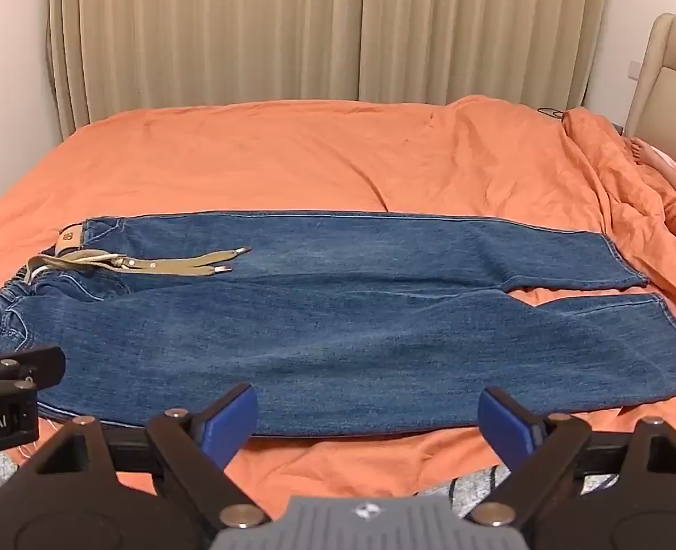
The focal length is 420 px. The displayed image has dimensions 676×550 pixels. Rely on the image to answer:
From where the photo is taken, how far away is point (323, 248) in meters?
0.597

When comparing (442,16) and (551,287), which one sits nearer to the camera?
(551,287)

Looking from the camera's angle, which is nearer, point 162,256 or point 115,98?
point 162,256

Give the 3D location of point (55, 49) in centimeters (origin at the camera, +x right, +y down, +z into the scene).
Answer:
(-122.3, -96.9, 133.2)

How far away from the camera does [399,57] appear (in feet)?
5.305

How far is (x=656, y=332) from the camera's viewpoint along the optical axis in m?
0.441

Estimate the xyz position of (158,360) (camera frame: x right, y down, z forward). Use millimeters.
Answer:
(-185, 85, 404)

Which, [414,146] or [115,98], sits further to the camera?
[115,98]

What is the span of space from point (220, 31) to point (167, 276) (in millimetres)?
1384

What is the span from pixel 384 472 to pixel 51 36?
199.1 cm

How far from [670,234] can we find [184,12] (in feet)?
5.772

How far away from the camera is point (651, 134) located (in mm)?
1238

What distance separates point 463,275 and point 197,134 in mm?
713

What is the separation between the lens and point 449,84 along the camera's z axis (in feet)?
5.572

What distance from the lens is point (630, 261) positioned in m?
0.584

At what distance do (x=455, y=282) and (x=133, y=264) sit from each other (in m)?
0.437

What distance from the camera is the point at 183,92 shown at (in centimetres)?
157.7

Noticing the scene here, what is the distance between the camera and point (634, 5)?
1297mm

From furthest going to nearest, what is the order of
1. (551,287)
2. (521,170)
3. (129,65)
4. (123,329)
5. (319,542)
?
(129,65) > (521,170) > (551,287) > (123,329) > (319,542)

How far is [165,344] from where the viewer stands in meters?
0.416

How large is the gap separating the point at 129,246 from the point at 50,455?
58.2cm

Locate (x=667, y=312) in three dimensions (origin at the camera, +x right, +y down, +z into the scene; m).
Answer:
(0.459, 0.047, 0.466)

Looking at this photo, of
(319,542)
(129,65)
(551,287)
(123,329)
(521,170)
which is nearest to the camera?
(319,542)
